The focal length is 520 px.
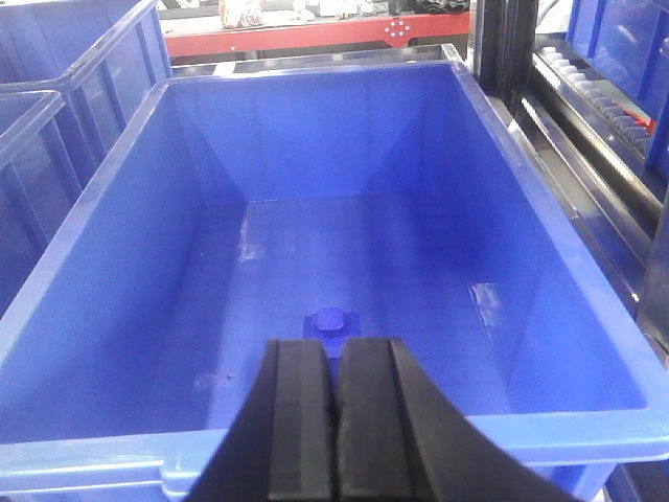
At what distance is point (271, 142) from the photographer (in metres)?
0.635

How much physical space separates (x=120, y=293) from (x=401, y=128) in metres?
0.372

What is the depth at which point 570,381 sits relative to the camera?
1.053 ft

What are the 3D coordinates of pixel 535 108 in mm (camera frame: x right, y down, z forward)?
(333, -211, 868)

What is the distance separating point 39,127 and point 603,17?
2.895 feet

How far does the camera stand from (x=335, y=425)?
0.085m

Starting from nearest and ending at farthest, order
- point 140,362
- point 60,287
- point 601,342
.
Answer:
point 601,342
point 60,287
point 140,362

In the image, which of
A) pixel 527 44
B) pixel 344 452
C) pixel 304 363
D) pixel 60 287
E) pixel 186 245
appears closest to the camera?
pixel 344 452

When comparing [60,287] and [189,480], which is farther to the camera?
[60,287]

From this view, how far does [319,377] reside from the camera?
95mm

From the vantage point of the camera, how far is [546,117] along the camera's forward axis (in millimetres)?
843

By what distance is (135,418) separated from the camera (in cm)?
42.8

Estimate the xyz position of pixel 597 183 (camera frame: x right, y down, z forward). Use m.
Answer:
(0.340, -0.067, 0.677)

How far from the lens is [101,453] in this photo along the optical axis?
0.769 ft

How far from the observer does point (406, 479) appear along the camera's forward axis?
0.243 feet

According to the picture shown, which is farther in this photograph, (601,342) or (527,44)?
(527,44)

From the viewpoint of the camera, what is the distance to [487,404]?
0.426 meters

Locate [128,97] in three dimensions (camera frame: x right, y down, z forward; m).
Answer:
(-0.320, -0.211, 0.802)

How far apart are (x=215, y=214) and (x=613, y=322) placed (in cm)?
49.3

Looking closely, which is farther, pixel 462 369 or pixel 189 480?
pixel 462 369

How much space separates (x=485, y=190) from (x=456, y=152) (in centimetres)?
11.0

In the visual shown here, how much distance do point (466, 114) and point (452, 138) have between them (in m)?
0.062
